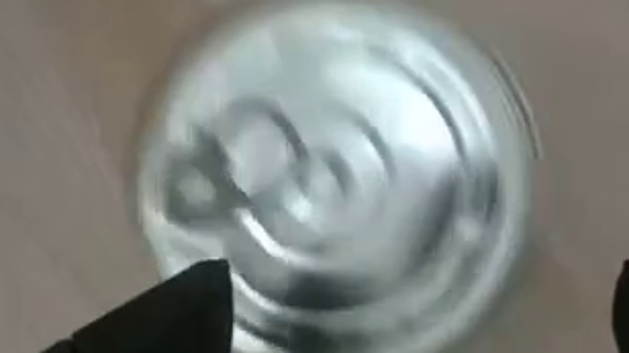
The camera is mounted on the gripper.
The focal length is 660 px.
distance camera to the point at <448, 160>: 7 inches
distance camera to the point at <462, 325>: 6 inches
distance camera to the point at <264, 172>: 7 inches
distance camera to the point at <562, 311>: 6 inches
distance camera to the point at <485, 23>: 7 inches
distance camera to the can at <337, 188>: 7 inches
